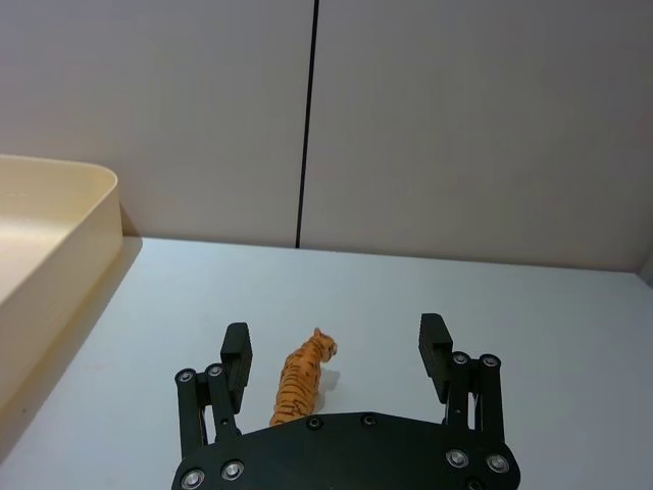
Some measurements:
### Let me know the depth of the striped tiger near column 302, row 380. Answer in inches.
9.7 inches

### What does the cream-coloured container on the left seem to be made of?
Smooth plastic, it seems

### What's the depth to point column 562, row 401? Answer in inches.
12.5 inches

### The striped tiger near column 302, row 380 and point column 562, row 401: distance? Answer in inches.
8.7 inches

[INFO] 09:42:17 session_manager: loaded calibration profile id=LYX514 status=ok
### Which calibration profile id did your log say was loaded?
LYX514

### what depth is point column 128, row 429 at
Answer in inches.
10.4 inches

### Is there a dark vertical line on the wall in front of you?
Yes, a dark line runs down the wall.

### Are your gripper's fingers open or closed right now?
My gripper's fingers are open.

